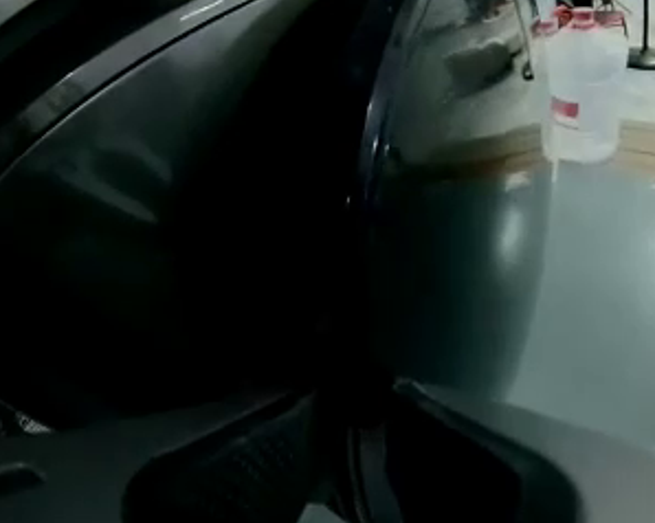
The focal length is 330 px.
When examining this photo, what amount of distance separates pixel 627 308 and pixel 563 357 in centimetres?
18.8

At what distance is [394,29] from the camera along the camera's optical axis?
10.7 cm

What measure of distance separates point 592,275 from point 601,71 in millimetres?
665

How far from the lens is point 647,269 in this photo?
559mm

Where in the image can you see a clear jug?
[585, 93]

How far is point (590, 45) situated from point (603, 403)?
994 millimetres

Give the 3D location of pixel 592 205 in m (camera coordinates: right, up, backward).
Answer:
(0.729, 0.139, -0.732)

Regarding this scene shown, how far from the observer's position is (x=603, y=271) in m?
0.613

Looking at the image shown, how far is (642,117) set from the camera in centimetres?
118.5

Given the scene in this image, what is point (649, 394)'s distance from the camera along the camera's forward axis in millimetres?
433

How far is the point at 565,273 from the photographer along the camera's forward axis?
2.148 feet

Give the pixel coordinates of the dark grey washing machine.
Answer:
(58,16)

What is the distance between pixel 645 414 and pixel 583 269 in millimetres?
350

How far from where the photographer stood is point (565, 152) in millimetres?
959

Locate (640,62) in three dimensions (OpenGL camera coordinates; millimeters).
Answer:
(2104, 1304, -1389)

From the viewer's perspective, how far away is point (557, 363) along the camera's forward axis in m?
0.554
